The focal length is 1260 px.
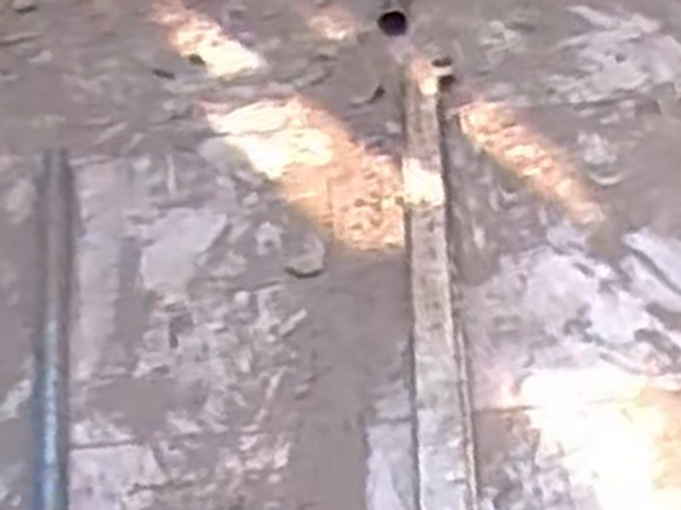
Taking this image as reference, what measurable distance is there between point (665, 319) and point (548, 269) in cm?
10.8

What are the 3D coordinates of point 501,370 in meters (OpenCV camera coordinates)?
(0.115, 0.083, 0.900)

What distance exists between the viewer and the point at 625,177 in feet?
3.484

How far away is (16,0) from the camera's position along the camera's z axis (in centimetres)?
153.6

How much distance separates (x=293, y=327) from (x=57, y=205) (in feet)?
1.009

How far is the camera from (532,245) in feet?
3.333

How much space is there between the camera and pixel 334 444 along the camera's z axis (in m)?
0.876

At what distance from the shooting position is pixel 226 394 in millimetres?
933

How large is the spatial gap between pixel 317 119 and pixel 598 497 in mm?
538

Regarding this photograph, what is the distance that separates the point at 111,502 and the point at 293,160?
401 mm

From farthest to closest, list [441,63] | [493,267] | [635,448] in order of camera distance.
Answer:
[441,63] > [493,267] > [635,448]

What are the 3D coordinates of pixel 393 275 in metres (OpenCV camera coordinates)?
(0.042, 0.016, 0.997)

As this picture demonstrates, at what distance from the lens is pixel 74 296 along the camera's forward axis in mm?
1064

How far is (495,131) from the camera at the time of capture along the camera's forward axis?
1.149 metres

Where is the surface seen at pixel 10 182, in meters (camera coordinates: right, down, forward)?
(-0.301, -0.068, 1.210)

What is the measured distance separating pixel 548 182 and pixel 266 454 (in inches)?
14.23

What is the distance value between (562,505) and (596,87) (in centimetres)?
51.0

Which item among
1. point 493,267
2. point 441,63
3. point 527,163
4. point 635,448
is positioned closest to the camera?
point 635,448

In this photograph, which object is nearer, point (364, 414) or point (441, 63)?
point (364, 414)

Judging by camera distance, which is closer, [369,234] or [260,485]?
[260,485]

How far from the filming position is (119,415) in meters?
0.933

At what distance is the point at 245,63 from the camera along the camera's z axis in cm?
132.7

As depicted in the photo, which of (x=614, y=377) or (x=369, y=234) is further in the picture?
(x=369, y=234)
